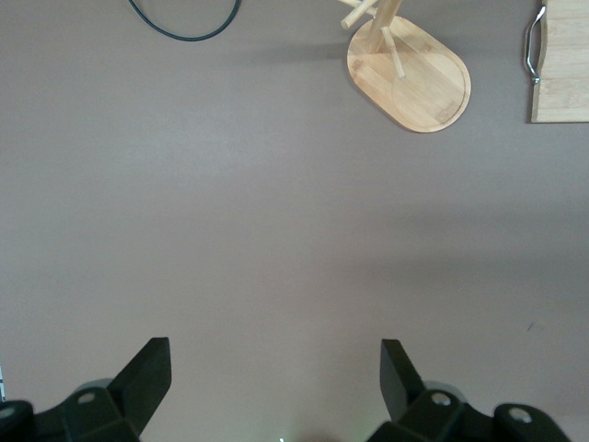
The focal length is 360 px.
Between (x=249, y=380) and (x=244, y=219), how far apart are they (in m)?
0.317

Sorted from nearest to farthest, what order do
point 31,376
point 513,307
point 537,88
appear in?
1. point 537,88
2. point 513,307
3. point 31,376

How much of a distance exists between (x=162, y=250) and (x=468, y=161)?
0.571 metres

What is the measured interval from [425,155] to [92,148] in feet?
1.953

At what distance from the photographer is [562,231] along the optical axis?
61.5 centimetres

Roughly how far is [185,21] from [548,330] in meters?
0.842

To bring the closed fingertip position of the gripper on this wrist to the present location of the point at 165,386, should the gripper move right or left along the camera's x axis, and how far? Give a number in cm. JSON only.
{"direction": "left", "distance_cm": 4.4}

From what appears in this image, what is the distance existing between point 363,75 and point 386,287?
37.0 centimetres

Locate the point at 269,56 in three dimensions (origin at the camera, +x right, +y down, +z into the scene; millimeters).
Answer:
(-48, -286, 604)

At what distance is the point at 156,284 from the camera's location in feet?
2.218

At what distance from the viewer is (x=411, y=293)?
64.7 cm

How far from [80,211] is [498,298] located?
78.6 cm

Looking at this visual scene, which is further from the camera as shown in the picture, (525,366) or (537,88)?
(525,366)

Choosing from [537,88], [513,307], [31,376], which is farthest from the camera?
[31,376]

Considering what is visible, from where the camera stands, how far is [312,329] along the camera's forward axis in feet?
2.196

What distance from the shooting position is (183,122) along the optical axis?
0.629 m

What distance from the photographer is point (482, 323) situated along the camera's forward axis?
25.47 inches

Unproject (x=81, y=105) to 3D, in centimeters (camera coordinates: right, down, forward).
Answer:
(-38.8, -21.4, 63.5)

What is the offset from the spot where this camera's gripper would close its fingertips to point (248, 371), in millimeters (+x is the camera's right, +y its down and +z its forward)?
(-86, 223, 526)

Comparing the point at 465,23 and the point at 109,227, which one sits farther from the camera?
the point at 109,227

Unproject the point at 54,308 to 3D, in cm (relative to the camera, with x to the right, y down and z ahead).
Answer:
(-47.9, 16.6, 69.7)

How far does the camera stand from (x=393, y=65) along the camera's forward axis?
1.921 feet

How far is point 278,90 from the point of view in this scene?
61.1 cm

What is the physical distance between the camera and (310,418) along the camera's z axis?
2.287 ft

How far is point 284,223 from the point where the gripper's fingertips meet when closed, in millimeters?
484

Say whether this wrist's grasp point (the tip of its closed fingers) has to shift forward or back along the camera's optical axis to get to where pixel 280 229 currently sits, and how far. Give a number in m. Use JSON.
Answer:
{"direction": "forward", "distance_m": 0.481}
